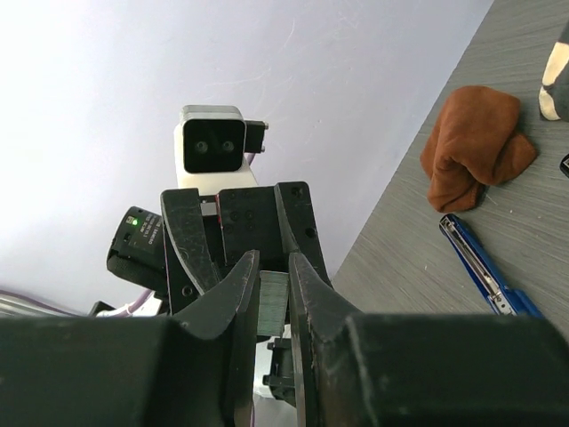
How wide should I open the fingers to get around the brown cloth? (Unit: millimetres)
146
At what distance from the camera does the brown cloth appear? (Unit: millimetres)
412
